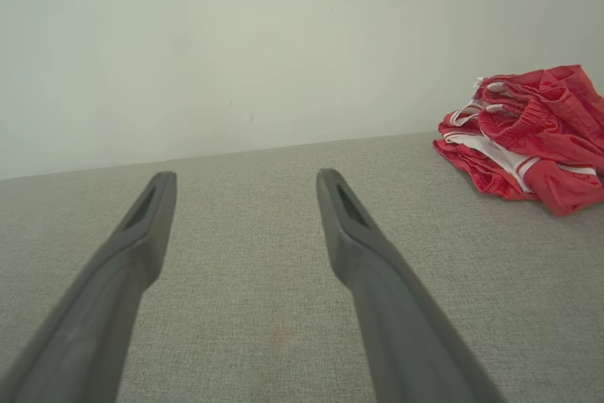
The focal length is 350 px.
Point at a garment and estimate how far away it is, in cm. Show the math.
Pixel: (568, 137)
Edge pixels: (570, 65), (578, 210)
Apparent size = √((578 - 570)² + (210 - 65)²) = 145 px
Physical size ≈ 11.5 cm
Depth = focal length · physical size / apparent size = 350 · 11.5 / 145 = 27.8 cm
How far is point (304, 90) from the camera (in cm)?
61.4
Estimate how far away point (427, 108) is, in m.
0.60
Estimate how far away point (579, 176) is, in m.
0.27
